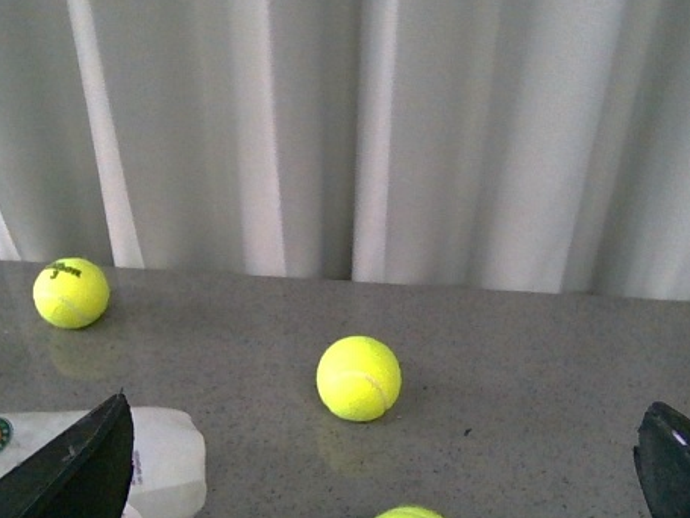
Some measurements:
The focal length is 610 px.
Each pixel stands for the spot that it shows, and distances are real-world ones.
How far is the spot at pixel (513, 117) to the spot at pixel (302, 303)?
0.286 m.

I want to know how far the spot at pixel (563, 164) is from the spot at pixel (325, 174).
0.242 m.

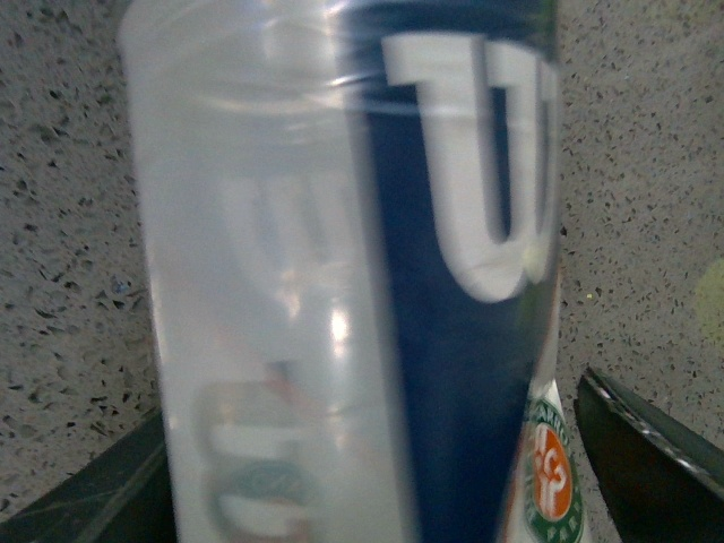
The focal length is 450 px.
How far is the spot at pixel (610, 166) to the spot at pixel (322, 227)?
0.129 m.

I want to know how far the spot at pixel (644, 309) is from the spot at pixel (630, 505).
0.096 m.

